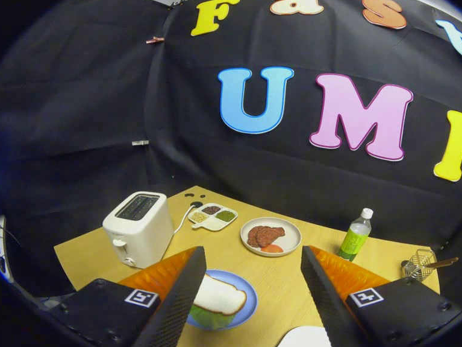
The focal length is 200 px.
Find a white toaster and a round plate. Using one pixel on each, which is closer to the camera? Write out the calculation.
White toaster: at (138, 229), depth ~ 37.2 cm
Round plate: at (288, 243), depth ~ 59.9 cm
Compare the depths: 37.2 < 59.9
Answer: white toaster
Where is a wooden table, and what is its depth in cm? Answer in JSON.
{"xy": [282, 286], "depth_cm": 42.3}
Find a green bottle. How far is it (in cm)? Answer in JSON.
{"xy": [355, 235], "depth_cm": 45.8}
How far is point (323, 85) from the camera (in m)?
0.602
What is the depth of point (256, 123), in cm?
75.9
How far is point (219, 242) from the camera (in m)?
0.590
